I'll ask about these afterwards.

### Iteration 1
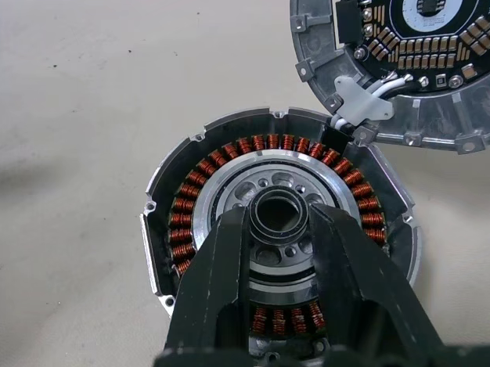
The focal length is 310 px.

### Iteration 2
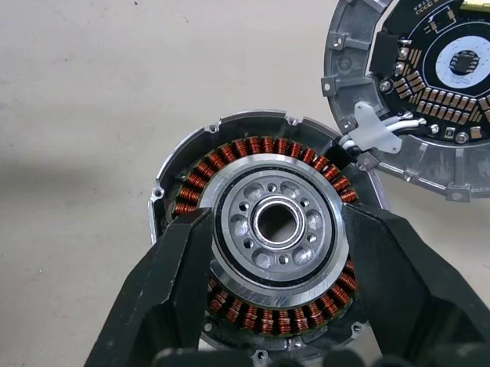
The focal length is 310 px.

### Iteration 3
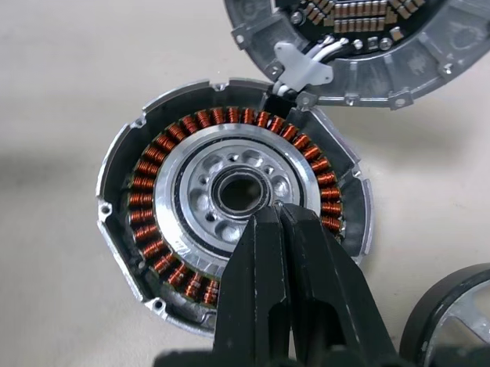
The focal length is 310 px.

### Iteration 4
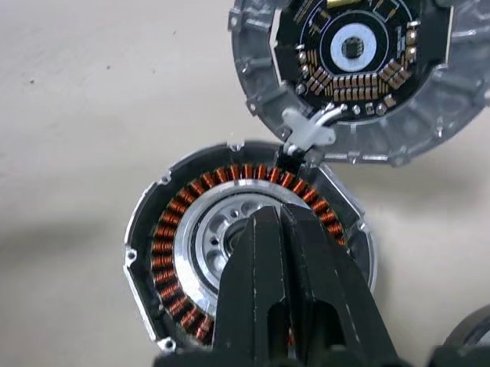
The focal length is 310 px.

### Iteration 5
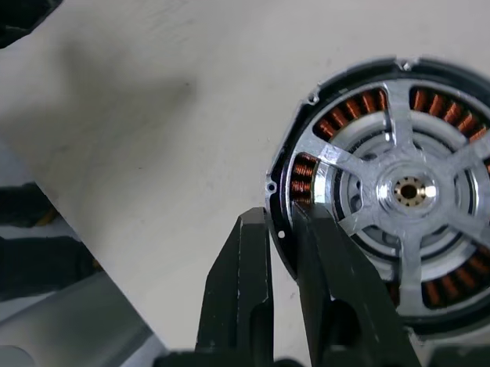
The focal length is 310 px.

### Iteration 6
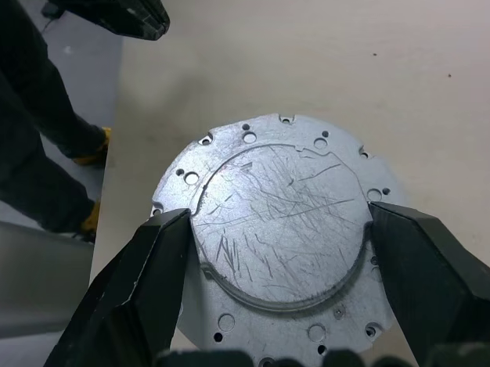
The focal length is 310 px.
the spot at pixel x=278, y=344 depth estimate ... 8 centimetres
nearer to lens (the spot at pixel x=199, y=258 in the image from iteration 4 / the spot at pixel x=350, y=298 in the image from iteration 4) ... The spot at pixel x=350, y=298 in the image from iteration 4
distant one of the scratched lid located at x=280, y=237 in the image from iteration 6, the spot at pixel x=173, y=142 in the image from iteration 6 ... The spot at pixel x=173, y=142 in the image from iteration 6
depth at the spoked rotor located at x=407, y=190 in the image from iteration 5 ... 9 centimetres
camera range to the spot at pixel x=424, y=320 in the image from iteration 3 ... 10 centimetres
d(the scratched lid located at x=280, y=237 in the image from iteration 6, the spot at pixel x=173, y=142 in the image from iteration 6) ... 8 centimetres
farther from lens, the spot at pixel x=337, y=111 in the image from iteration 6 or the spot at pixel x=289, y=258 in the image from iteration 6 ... The spot at pixel x=337, y=111 in the image from iteration 6
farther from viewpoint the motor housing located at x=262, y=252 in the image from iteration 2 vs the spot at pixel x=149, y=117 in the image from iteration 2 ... The spot at pixel x=149, y=117 in the image from iteration 2
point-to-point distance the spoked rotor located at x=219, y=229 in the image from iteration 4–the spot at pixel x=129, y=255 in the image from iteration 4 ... 3 centimetres
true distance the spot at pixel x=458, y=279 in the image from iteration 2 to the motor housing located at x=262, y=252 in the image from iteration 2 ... 6 centimetres
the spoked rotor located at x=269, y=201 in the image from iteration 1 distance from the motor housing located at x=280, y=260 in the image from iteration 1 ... 2 centimetres
